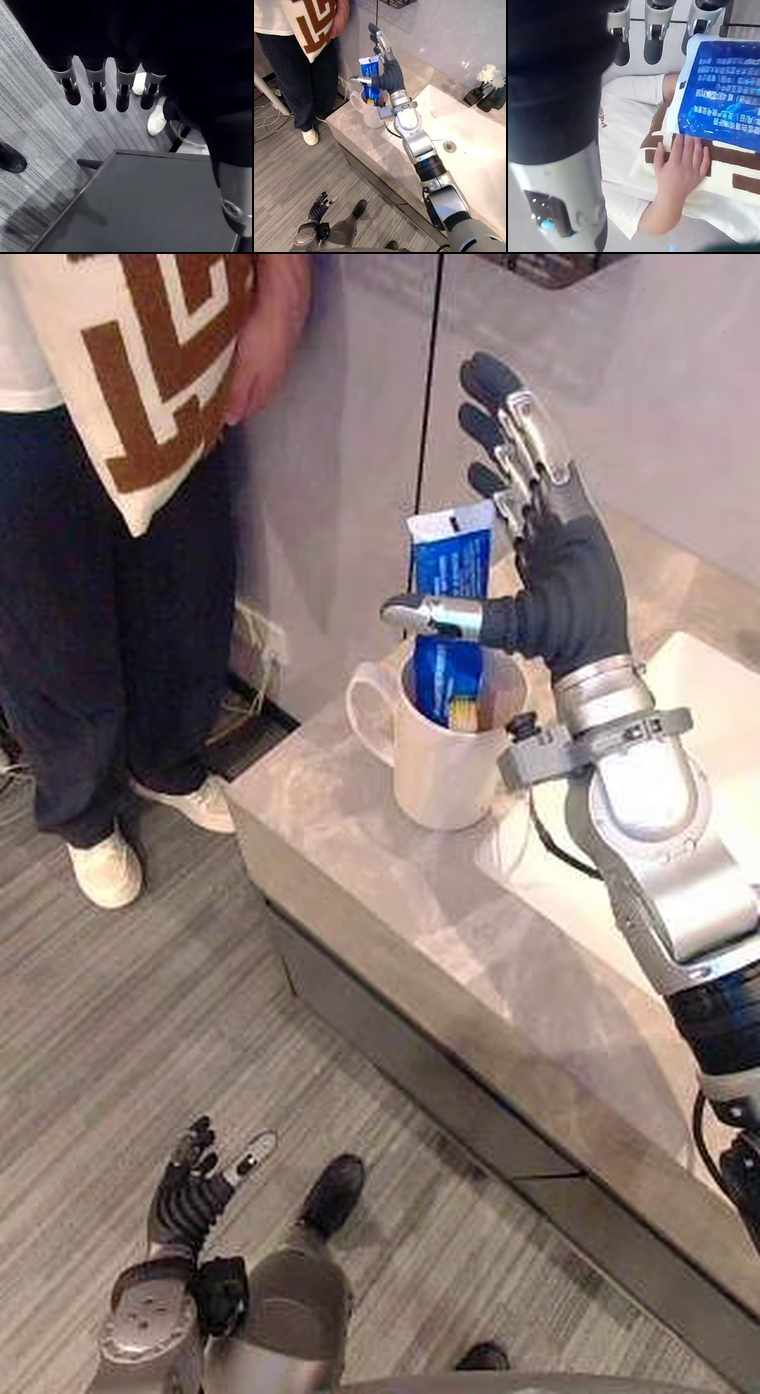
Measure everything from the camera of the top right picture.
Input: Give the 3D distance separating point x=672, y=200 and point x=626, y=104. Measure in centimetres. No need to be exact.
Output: approx 30 centimetres
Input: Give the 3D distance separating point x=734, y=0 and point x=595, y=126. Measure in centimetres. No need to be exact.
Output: approx 43 centimetres
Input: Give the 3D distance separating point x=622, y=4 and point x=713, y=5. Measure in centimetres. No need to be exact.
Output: approx 8 centimetres
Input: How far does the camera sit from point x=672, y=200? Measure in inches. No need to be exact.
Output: The camera is 20 inches from point x=672, y=200.
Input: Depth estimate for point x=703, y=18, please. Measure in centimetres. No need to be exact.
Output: Maybe 14 centimetres.
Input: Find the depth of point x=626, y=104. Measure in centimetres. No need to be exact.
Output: Its depth is about 68 centimetres.
